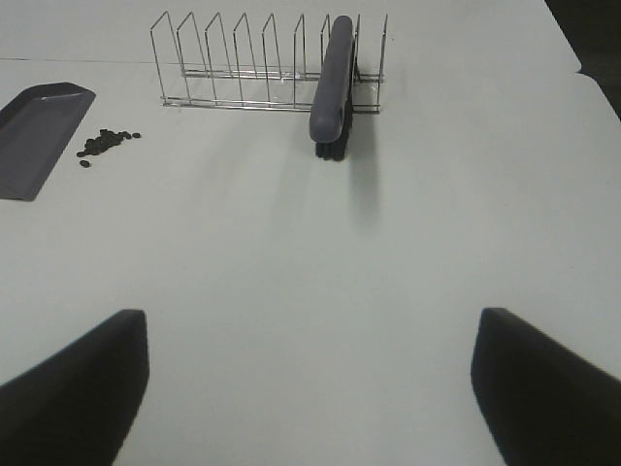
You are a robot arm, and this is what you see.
the brush at (331, 87) along-axis offset from the fingertips	0.373 m
the brush at (331, 87) in-plane fingertip correction	Right 0.027 m, up 0.021 m
